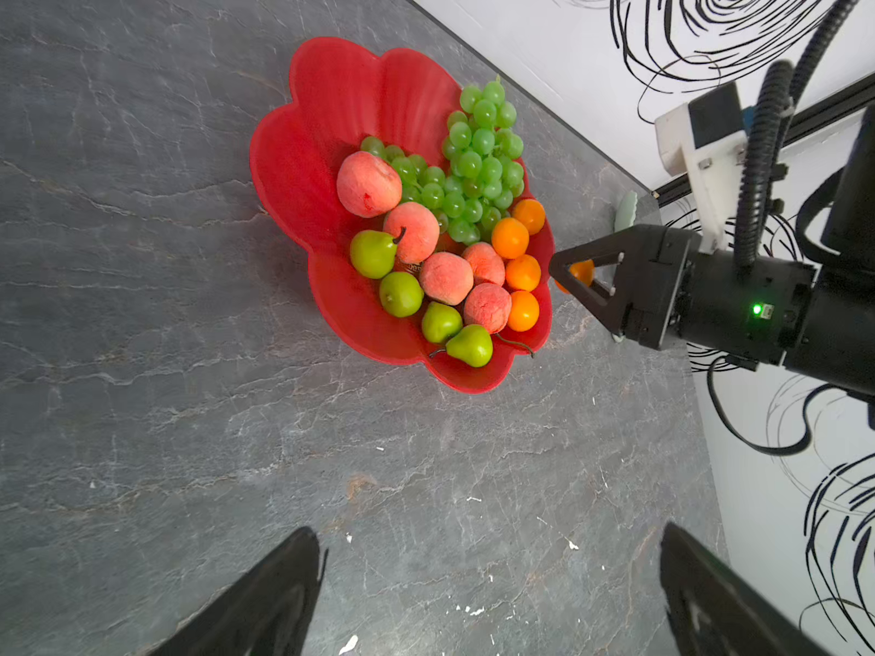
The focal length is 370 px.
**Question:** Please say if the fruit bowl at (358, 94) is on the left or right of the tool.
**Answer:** left

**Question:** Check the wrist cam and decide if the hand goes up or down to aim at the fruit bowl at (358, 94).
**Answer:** up

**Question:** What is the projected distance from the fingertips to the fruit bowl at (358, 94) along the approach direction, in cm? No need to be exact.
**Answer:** 25 cm

